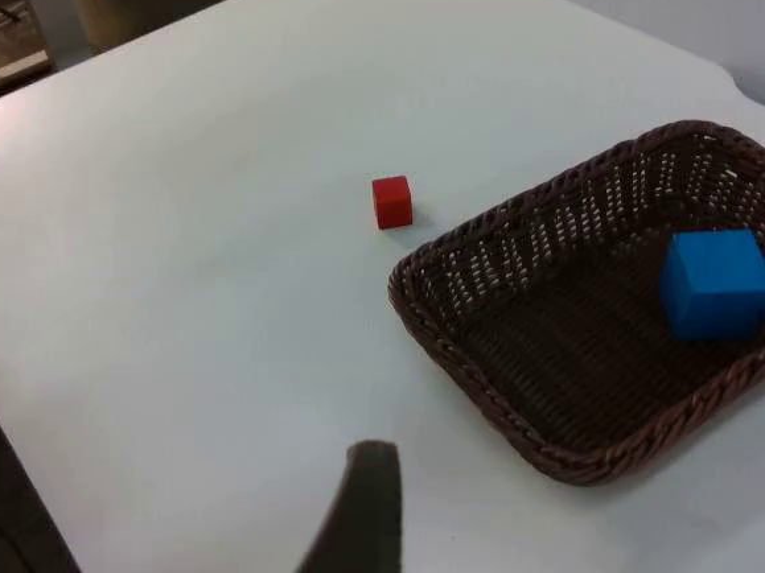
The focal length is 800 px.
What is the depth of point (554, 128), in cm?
71.4
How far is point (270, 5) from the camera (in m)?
0.930
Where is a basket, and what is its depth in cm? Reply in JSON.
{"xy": [534, 303], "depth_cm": 56.5}
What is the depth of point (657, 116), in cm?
70.9
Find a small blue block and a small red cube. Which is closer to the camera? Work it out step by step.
Small blue block: at (714, 272), depth ≈ 49.6 cm
Small red cube: at (393, 202), depth ≈ 63.1 cm
Depths: 49.6 < 63.1
Closer: small blue block
